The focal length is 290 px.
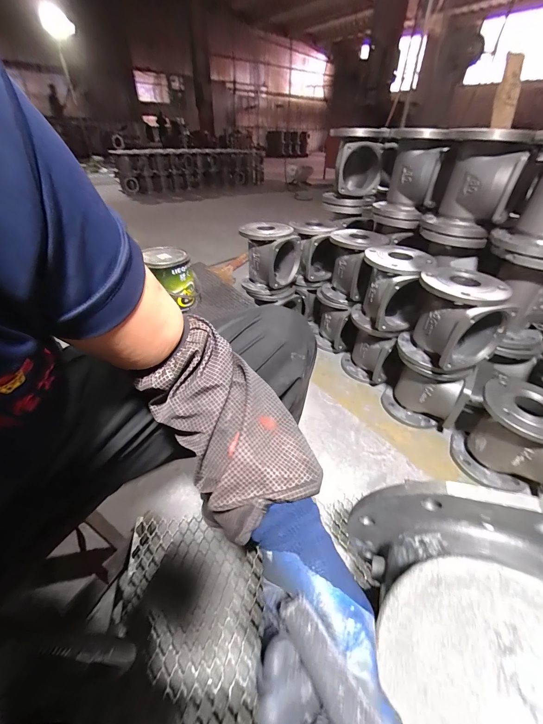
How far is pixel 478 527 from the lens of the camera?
0.351 m

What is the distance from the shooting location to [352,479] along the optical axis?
700 millimetres

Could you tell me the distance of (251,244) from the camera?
39.29 inches

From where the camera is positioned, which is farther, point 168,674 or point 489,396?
point 489,396

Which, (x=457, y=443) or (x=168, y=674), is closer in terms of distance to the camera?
(x=168, y=674)

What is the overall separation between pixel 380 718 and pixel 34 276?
325 millimetres

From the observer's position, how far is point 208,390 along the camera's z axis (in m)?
0.283

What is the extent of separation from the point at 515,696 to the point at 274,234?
3.175ft

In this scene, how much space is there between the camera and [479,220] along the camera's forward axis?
74.7 cm

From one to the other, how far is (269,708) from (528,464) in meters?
0.707

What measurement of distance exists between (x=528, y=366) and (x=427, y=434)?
327mm

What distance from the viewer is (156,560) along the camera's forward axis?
556 mm

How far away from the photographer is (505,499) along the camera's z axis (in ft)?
1.064

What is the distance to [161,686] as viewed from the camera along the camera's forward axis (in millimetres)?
431

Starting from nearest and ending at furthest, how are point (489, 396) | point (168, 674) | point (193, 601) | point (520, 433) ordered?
point (168, 674), point (193, 601), point (520, 433), point (489, 396)

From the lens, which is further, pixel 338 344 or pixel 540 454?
pixel 338 344

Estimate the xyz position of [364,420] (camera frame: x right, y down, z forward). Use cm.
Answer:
(27.0, 16.9, 85.4)

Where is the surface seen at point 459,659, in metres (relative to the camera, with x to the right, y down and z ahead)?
(0.170, 0.268, 0.264)

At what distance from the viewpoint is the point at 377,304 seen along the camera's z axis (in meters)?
0.783

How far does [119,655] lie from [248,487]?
237mm

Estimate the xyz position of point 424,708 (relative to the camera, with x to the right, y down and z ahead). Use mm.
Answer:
(129, 291, 247)

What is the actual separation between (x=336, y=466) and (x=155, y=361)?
0.592 m

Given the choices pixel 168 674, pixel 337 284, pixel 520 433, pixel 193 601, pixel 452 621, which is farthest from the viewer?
pixel 337 284
